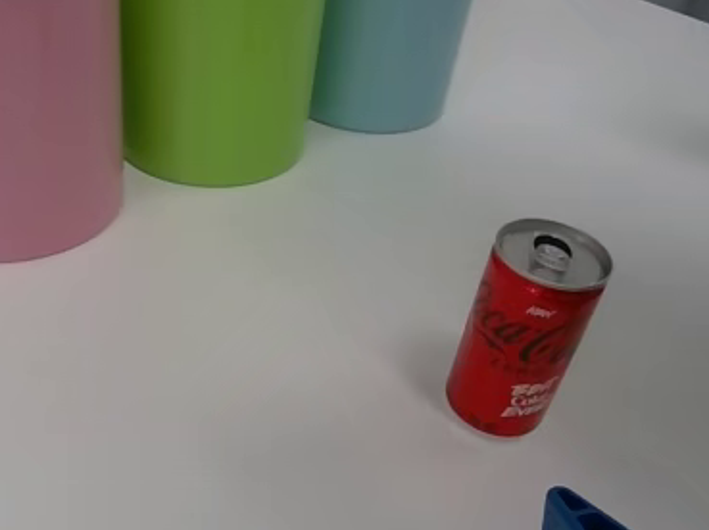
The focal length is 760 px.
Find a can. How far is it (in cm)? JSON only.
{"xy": [525, 327], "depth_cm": 33.6}
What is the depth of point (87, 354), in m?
0.41
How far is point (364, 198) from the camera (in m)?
0.56
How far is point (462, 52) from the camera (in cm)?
78.3
